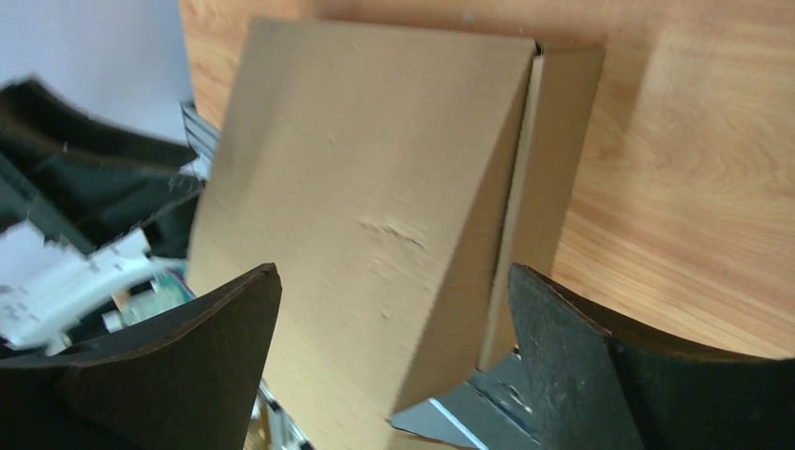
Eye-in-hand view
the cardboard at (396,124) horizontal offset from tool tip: 0.7 centimeters right
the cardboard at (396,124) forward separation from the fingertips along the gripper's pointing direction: 8.9 centimeters
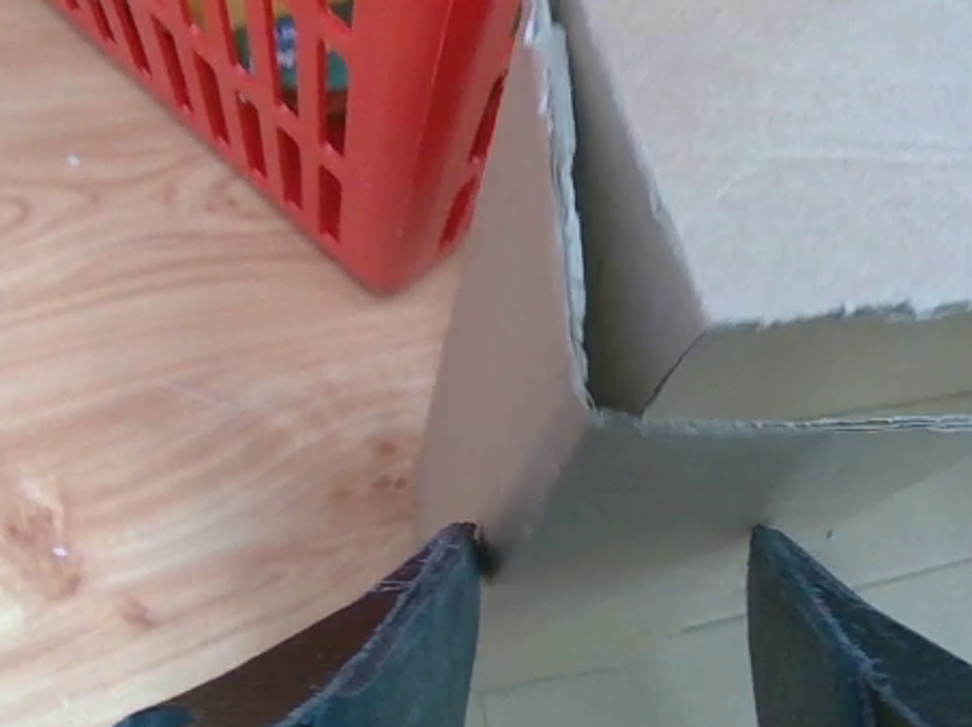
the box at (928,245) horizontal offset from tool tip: 3.8 centimeters right
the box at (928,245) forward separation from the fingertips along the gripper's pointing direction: 0.6 centimeters
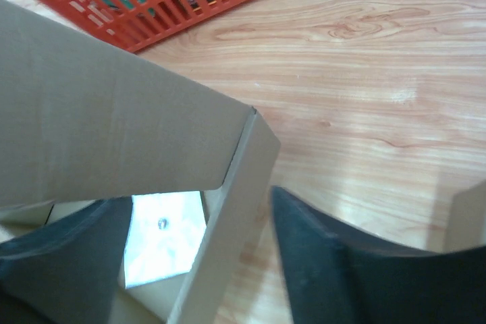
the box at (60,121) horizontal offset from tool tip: 3.6 centimeters left
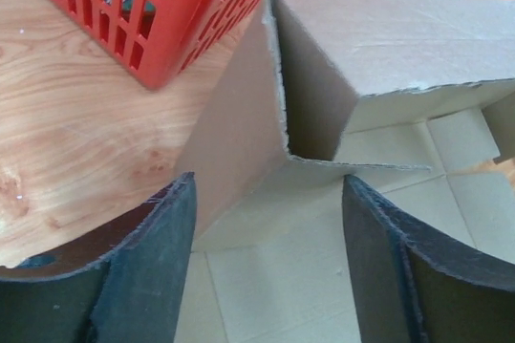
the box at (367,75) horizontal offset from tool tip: 3.2 centimeters right
